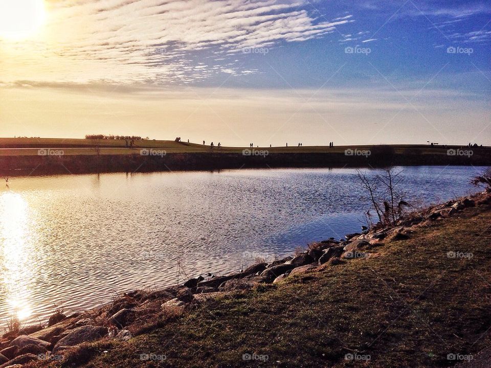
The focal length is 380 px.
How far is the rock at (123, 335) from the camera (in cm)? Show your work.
Edges: (116, 335), (132, 335)
True span ≈ 35.1 cm
Apparent span = 132 − 116 = 16 px
Distance = focal length × true span / apparent span = 380 × 35.1 / 16 = 833.6 cm
